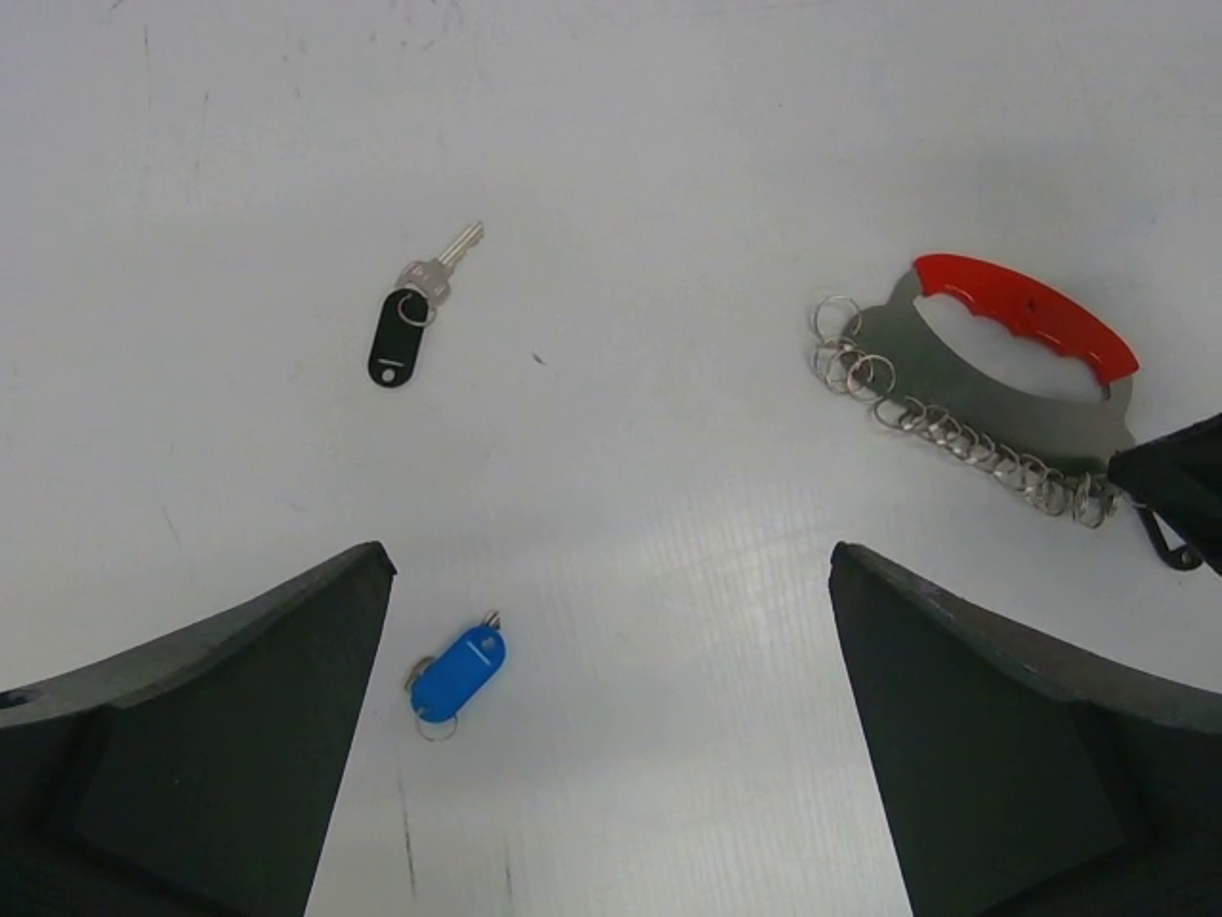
> Any idea how wide the blue key is in inches? Leave out the unit.
0.8
> How long is the blue key in actual size in inches? Leave out the unit.
1.9
